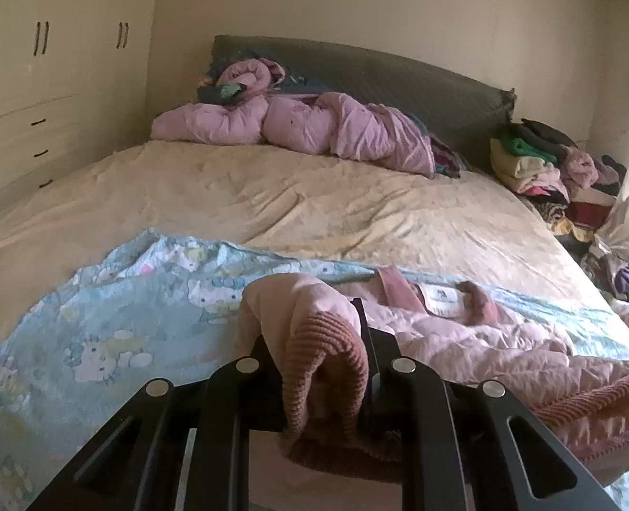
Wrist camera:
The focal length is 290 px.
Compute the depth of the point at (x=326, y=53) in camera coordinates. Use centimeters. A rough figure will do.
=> 162 centimetres.
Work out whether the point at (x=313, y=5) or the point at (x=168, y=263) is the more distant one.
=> The point at (x=313, y=5).
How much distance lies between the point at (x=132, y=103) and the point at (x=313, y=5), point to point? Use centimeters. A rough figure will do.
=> 167 centimetres.
